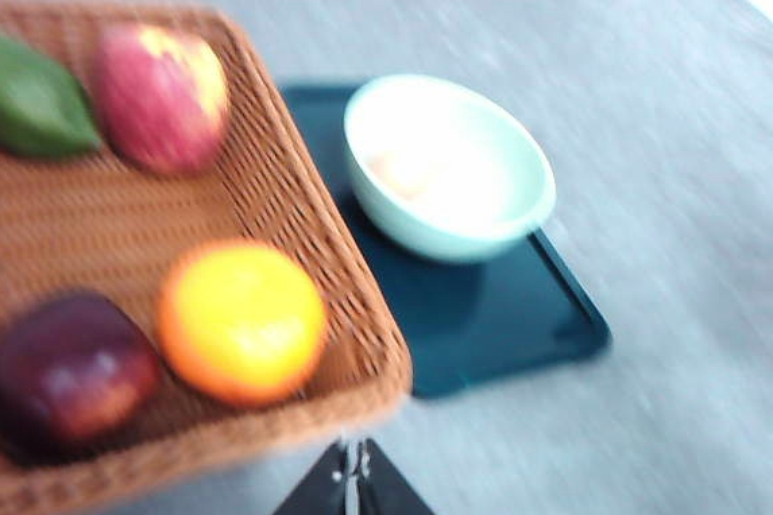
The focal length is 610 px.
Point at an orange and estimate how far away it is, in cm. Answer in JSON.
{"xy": [240, 309], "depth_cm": 26.3}
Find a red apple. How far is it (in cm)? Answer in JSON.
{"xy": [162, 100], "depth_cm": 32.5}
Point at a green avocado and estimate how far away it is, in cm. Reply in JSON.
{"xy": [7, 91], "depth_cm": 31.4}
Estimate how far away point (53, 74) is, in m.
0.327
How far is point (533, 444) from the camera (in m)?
0.354
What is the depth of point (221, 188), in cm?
38.5
